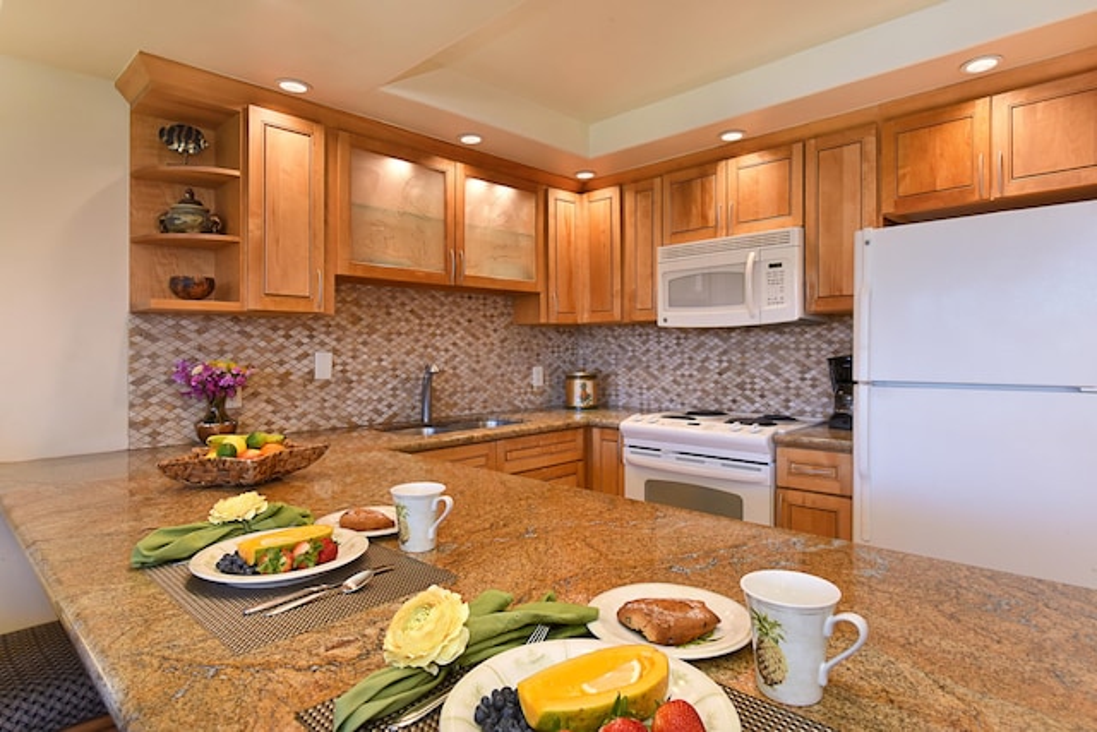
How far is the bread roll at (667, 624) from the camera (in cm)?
74.6
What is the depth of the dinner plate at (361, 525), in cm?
127.3
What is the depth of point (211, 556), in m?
0.99
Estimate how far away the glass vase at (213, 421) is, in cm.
234.0
